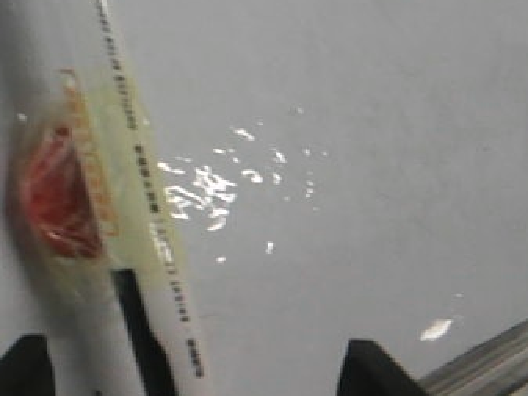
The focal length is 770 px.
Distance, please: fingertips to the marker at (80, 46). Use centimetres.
6.9 cm
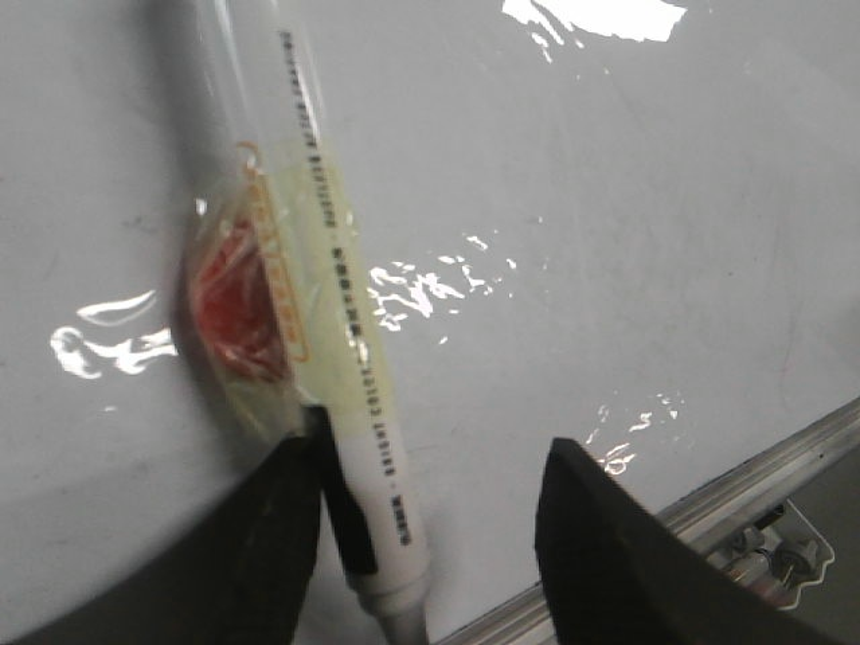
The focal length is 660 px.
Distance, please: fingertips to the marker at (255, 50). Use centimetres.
7.6 cm
